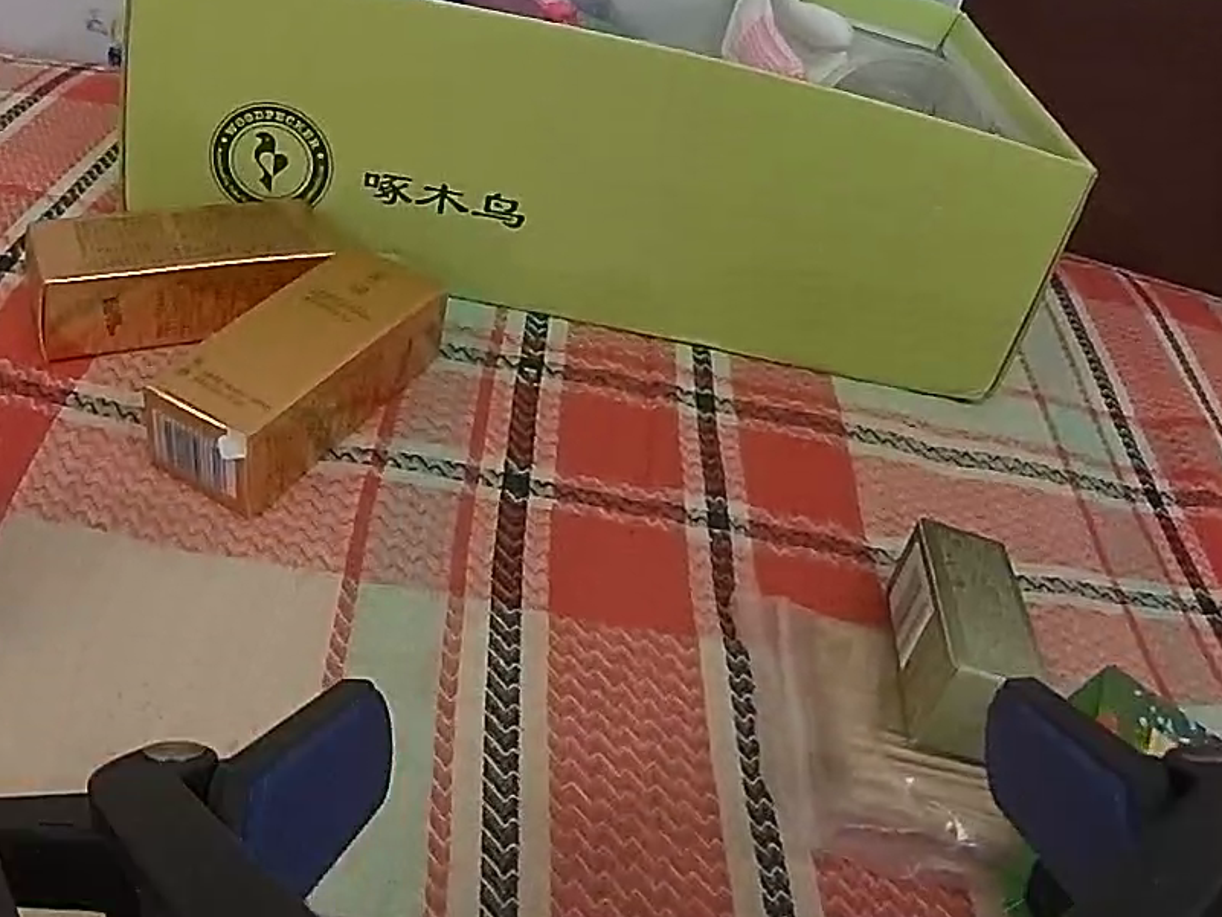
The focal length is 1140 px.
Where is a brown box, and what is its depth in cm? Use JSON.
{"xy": [333, 345], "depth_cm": 25.7}
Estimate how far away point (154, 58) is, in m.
0.279
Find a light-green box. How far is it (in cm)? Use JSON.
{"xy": [578, 173], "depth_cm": 30.9}
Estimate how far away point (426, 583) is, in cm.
23.6
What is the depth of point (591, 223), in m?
0.319
